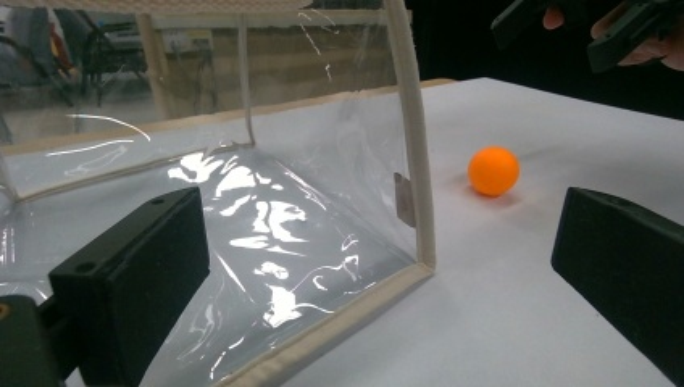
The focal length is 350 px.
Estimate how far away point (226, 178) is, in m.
0.312
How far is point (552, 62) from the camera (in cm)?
93.5
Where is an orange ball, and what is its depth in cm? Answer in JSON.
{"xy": [492, 171], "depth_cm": 27.7}
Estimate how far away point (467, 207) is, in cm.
28.2
